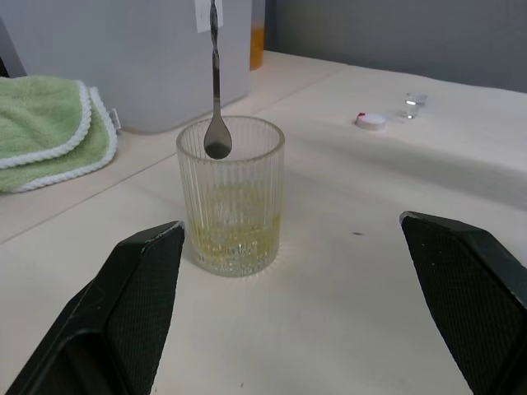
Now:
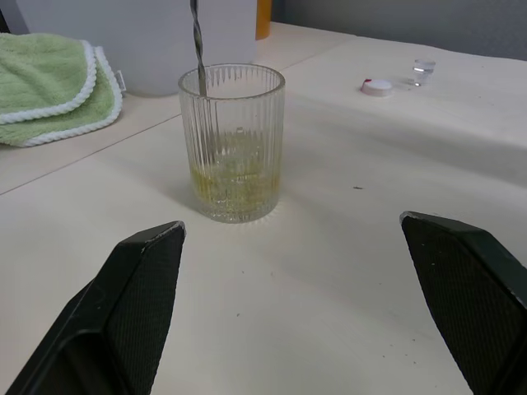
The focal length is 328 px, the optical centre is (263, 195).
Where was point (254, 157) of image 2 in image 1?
[254, 213]
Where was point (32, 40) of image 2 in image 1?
[26, 83]
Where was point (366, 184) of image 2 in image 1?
[366, 227]
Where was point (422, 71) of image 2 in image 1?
[414, 104]
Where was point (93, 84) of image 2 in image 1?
[88, 126]
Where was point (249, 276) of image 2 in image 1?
[252, 335]
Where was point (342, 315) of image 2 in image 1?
[350, 380]
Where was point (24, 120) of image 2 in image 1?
[17, 165]
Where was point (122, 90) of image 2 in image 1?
[117, 128]
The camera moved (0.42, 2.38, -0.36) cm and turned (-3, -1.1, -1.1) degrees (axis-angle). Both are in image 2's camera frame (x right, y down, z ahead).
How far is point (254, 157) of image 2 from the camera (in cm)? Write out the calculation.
In image 1: (254, 213)
Lens distortion: small
With the camera's turn undone = (254, 213) rotated by (3, 1.1, 1.1) degrees = (260, 196)
Disparity in y = 196 - 157 = 39 px
Pixels from centre = 196 - 195 = 1 px
Depth = (focal length * move down - pixels from centre * move ahead) / disparity = (328 * 2.38 - 1 * (-0.36)) / 39 = (780.64 - (-0.36)) / 39 = 781 / 39 = 20.0 cm
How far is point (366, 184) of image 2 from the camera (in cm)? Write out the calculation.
In image 1: (366, 227)
Lens distortion: small
With the camera's turn undone = (366, 227) rotated by (3, 1.1, 1.1) degrees = (372, 212)
Disparity in y = 212 - 184 = 28 px
Pixels from centre = 212 - 195 = 17 px
Depth = (focal length * move down - pixels from centre * move ahead) / disparity = (328 * 2.38 - 17 * (-0.36)) / 28 = (780.64 - (-6.12)) / 28 = 786.76 / 28 = 28.1 cm
